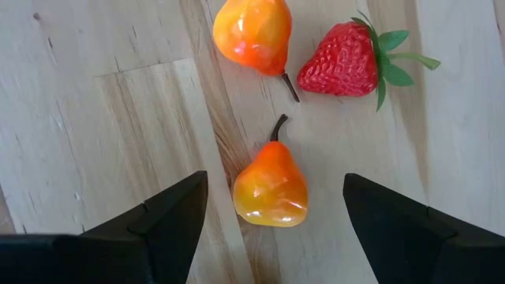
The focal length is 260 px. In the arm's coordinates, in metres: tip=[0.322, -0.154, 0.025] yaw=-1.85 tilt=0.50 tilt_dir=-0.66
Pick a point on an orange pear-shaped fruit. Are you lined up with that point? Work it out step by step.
Orange pear-shaped fruit: pixel (270, 185)
Where the gripper would land: (277, 188)
Error right in the picture ≈ -0.007 m
Error up in the picture ≈ 0.002 m
Picture right, in the arm's axes = (cos(yaw), sin(yaw)) = (cos(-1.85), sin(-1.85)) = (-0.276, -0.961)
Picture up, in the arm's axes = (-sin(yaw), cos(yaw)) = (0.961, -0.276)
Move = error right × picture right + error up × picture up = -0.007 × (-0.276, -0.961) + 0.002 × (0.961, -0.276) = (0.004, 0.006) m
Goal = tip + move = (0.322, -0.154) + (0.004, 0.006) = (0.326, -0.148) m
Distance to move = √(0.004² + 0.006²) = 0.007 m
Lined up (within 0.02 m)? 0.007 < 0.02, so yes
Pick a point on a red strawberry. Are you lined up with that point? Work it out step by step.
Red strawberry: pixel (343, 63)
Where the gripper would land: (277, 188)
Error right in the picture ≈ 0.023 m
Error up in the picture ≈ 0.050 m
Picture right, in the arm's axes = (cos(yaw), sin(yaw)) = (cos(-1.85), sin(-1.85)) = (-0.276, -0.961)
Picture up, in the arm's axes = (-sin(yaw), cos(yaw)) = (0.961, -0.276)
Move = error right × picture right + error up × picture up = 0.023 × (-0.276, -0.961) + 0.050 × (0.961, -0.276) = (0.042, -0.036) m
Goal = tip + move = (0.322, -0.154) + (0.042, -0.036) = (0.364, -0.190) m
Distance to move = √(0.042² + (-0.036)²) = 0.055 m
Lined up (within 0.02 m)? 0.055 ≥ 0.02, so no
